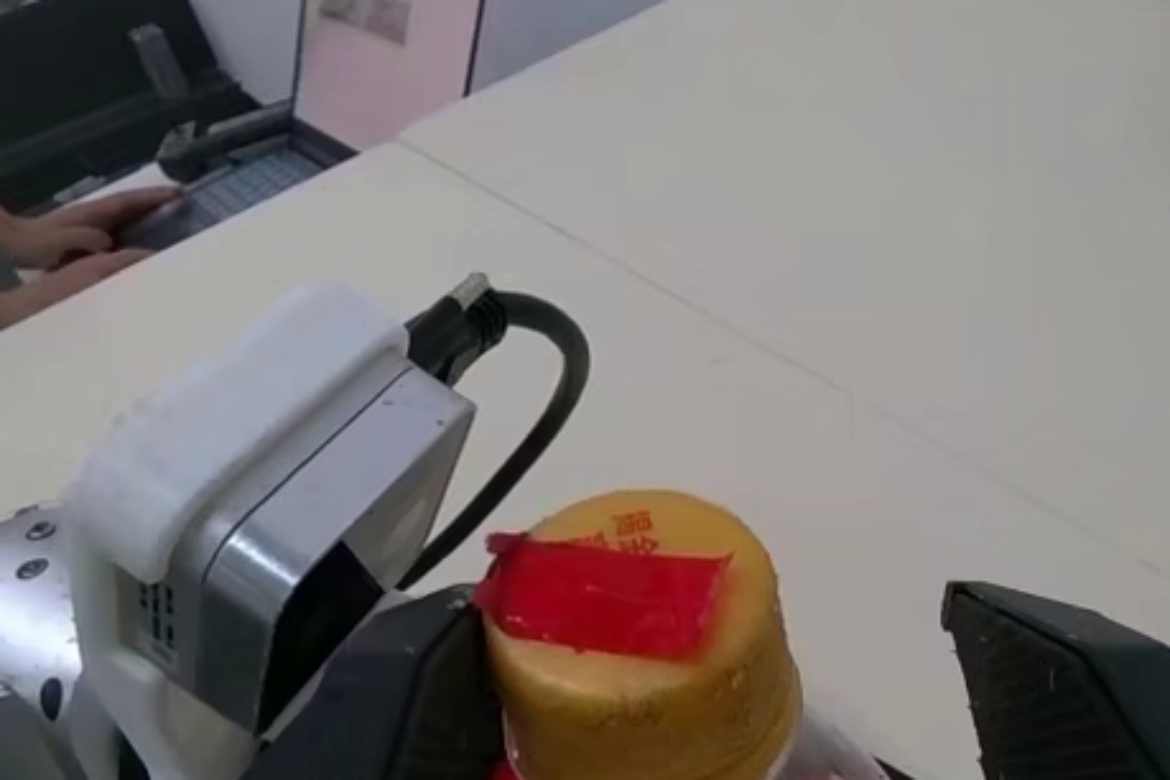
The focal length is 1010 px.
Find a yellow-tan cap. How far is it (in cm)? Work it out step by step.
Location: (651, 735)
Opposite edges: (500, 690), (784, 631)
Size in pixels = √((784 - 500)² + (690 - 631)²) = 290 px
Physical size ≈ 2.6 cm
Depth = focal length × physical size / size in pixels = 1010 × 2.6 / 290 = 9.1 cm
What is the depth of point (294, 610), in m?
0.12
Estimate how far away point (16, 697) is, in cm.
17.4
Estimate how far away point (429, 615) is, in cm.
8.8
